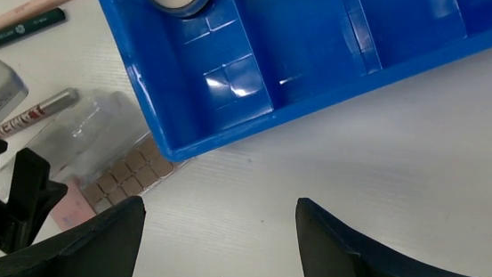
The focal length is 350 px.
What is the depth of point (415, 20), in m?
0.29
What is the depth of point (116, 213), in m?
0.12
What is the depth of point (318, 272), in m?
0.11
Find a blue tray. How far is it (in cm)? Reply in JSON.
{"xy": [274, 52], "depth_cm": 31.5}
